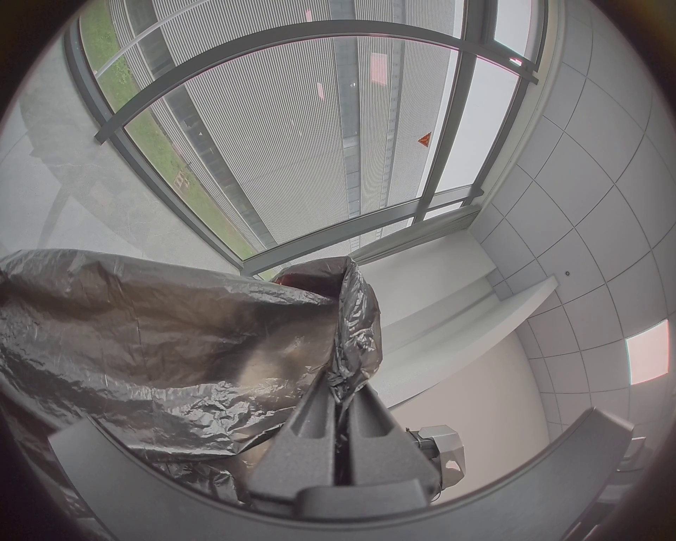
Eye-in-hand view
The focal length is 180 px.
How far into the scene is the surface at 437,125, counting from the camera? Roughly 1.035 m
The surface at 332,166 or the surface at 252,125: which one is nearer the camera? The surface at 252,125
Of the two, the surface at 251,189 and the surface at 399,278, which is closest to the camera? The surface at 251,189
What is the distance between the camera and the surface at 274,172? Roughly 1.030 m
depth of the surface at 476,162 Roughly 1.434 m
